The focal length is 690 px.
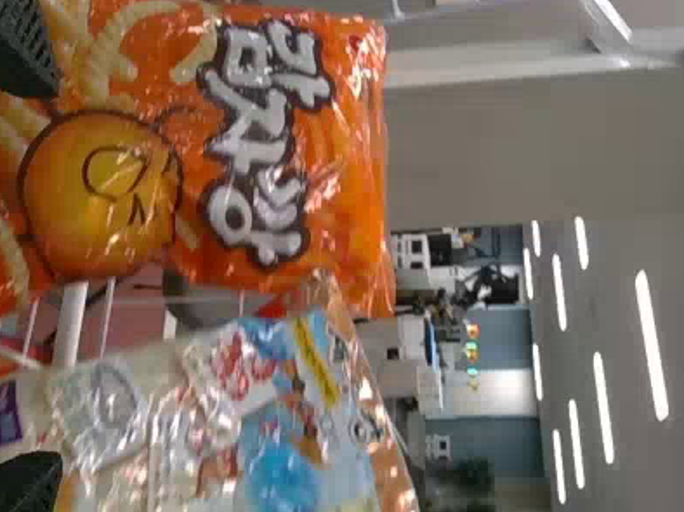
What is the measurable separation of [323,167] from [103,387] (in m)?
0.13

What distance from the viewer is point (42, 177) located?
0.858ft

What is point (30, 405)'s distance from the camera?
0.24 m

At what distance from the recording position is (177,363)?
0.26 metres

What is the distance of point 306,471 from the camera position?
0.857 ft

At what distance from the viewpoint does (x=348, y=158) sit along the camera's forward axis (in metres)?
0.31

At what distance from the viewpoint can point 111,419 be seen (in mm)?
247

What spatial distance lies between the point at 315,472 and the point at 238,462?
0.03 metres

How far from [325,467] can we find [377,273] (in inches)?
3.66

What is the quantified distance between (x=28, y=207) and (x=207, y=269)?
0.246ft

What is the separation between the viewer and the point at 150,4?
29.2cm

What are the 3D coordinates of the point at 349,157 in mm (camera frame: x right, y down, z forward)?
(3, -45, 314)

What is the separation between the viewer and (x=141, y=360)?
257 mm

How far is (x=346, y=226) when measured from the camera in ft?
1.01

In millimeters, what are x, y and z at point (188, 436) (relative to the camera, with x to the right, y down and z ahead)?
(-58, 68, 255)

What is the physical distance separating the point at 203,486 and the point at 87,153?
0.447ft

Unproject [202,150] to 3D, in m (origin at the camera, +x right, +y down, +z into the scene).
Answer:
(-0.059, -0.045, 0.289)

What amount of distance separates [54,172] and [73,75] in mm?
42
